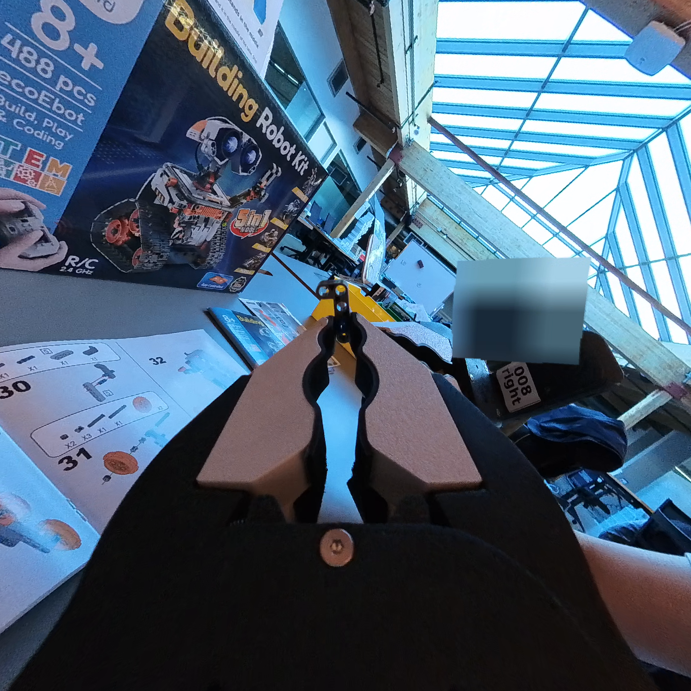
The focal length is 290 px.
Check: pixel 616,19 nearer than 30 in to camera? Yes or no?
No.
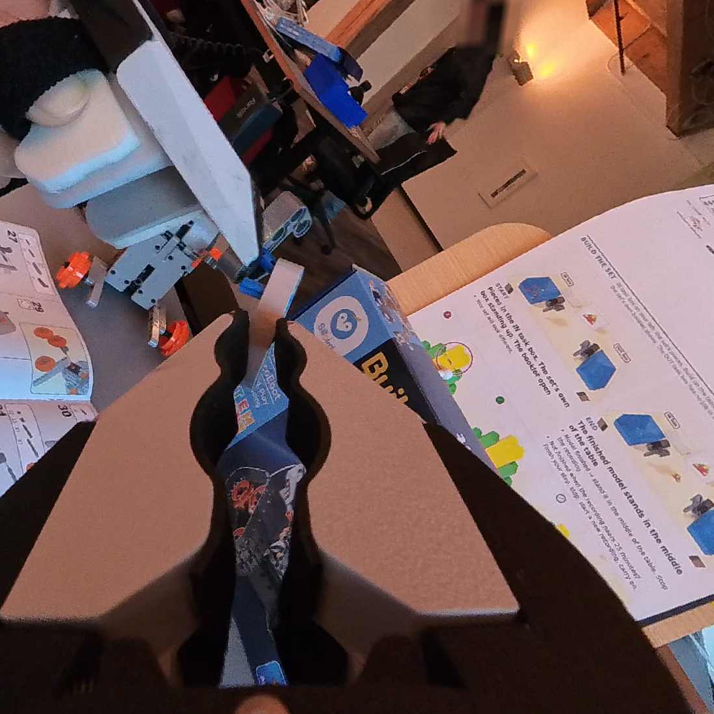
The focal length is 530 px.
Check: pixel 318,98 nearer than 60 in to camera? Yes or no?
No.
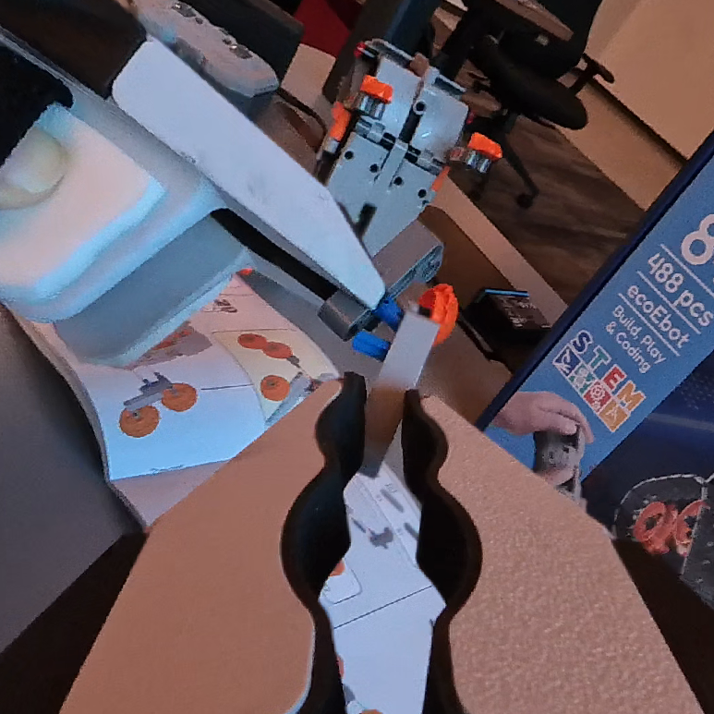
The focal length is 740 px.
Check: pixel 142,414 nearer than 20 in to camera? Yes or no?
Yes.
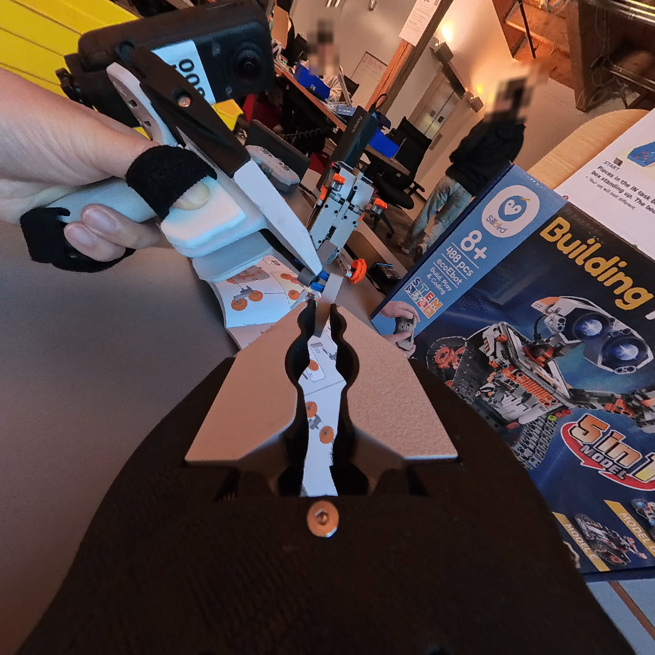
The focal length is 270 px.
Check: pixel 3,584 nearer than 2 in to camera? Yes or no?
No.
